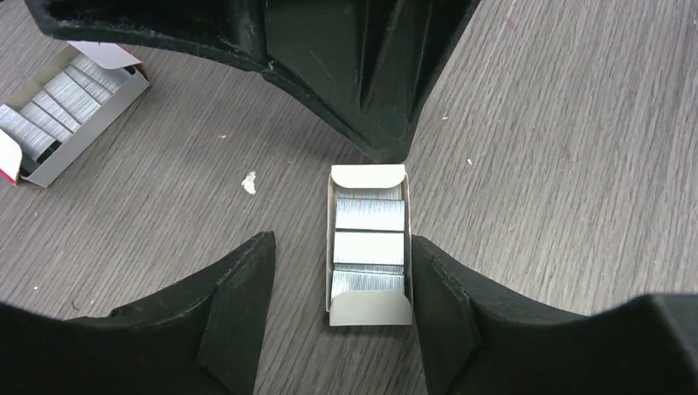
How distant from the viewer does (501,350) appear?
62mm

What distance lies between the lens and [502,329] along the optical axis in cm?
6.1

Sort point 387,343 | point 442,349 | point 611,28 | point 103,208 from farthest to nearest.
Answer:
point 611,28 → point 103,208 → point 387,343 → point 442,349

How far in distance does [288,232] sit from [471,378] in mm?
98

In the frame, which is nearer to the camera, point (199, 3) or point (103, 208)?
point (199, 3)

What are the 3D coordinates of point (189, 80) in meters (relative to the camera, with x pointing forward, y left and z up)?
(0.184, 0.078, 0.057)

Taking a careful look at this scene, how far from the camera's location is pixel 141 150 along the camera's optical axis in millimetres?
172

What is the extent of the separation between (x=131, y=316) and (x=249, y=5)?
67 mm

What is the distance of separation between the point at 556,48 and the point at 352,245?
141mm

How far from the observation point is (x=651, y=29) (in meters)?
0.184

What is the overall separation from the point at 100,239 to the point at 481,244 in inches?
6.29

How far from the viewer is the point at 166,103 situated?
0.590ft

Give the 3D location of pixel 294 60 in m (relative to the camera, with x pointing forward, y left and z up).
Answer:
(0.100, 0.014, 0.036)

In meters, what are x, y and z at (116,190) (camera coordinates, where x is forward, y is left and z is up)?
(0.166, 0.103, 0.003)

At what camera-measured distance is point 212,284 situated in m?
0.092

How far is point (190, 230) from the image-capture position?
6.27 inches

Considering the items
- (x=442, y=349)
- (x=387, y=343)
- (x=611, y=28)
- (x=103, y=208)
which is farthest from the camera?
(x=611, y=28)

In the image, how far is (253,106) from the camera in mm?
178

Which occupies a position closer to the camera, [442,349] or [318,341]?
[442,349]

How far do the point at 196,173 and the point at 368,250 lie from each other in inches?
3.38

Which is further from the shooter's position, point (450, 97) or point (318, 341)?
point (450, 97)

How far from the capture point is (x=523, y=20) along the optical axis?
188mm

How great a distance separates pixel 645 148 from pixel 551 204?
0.168 feet
